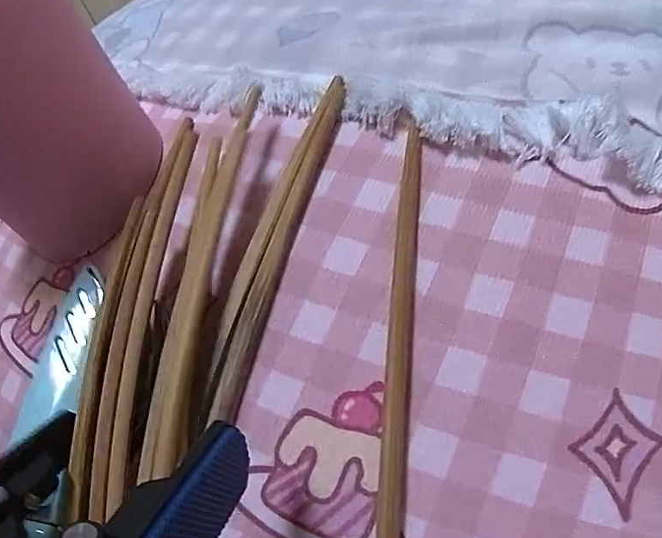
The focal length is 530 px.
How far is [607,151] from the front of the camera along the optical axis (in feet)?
0.519

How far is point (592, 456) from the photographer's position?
0.120 meters

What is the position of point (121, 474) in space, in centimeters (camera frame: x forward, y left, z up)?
(14.9, 6.8, -6.2)

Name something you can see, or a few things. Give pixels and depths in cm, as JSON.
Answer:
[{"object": "single chopstick", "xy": [396, 361], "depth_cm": 14.5}, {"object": "white fringed cloth", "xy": [546, 25], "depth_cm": 19.8}]

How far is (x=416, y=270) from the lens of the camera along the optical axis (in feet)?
0.533

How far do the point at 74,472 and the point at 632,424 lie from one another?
171mm

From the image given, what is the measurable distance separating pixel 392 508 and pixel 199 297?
0.286 feet

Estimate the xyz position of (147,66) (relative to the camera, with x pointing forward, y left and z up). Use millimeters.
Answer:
(269, 106, 108)

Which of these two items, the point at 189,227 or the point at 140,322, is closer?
the point at 140,322

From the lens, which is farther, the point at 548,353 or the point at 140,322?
the point at 140,322

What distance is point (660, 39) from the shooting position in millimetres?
177

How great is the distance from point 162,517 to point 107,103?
162 mm

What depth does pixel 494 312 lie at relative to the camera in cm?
14.8

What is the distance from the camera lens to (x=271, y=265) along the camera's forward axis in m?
0.174

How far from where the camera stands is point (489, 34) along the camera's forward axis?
7.98 inches

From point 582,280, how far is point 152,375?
13.8cm

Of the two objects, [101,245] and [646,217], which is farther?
[101,245]

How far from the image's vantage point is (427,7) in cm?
22.5
